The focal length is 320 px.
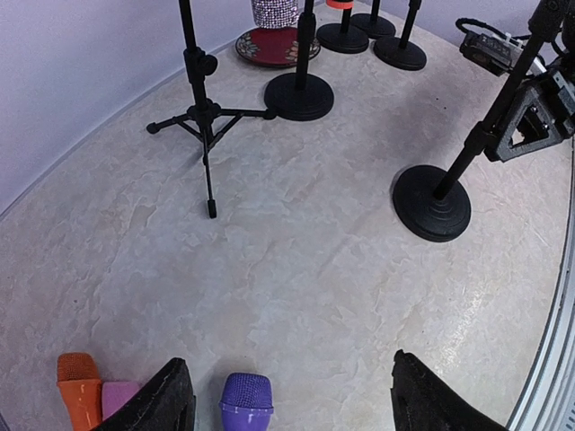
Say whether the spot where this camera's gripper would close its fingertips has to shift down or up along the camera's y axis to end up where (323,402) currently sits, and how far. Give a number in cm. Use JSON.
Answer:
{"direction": "down", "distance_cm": 13.2}

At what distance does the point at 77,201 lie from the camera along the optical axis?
1.224 feet

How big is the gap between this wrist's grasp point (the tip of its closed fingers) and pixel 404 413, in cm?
3.9

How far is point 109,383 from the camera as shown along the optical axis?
237mm

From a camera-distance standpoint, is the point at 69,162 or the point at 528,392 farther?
the point at 69,162

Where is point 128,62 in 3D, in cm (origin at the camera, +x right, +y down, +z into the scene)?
(-26.3, -25.4, 43.7)

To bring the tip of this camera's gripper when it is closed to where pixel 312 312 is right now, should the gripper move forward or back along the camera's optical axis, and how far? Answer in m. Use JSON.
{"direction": "forward", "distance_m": 0.226}

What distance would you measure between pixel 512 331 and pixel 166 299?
1.358ft

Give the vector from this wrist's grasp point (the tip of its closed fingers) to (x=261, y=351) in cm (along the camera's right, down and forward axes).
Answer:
(-2.8, 8.5, 20.4)

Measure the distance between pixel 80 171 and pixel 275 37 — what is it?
0.441 meters

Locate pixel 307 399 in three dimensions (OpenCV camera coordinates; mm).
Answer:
(19, 179, 276)

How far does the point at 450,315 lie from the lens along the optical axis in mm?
321

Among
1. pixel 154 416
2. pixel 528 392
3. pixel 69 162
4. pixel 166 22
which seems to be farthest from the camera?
pixel 166 22

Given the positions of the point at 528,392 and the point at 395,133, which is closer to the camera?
the point at 528,392

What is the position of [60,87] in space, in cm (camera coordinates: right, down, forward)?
(-33.9, -19.1, 36.0)

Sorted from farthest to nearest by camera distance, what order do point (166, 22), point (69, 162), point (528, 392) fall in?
point (166, 22) > point (69, 162) > point (528, 392)

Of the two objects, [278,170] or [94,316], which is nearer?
[94,316]

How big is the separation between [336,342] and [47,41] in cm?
52.7

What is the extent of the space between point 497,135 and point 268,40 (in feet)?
1.561

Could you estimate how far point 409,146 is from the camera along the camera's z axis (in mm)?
444

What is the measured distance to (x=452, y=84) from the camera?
544 millimetres

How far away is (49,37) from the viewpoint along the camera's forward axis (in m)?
0.297

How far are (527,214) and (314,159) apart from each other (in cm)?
34.5

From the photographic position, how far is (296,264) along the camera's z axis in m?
0.347

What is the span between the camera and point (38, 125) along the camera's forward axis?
0.360m

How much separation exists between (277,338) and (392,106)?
0.401m

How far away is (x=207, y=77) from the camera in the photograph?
0.505 meters
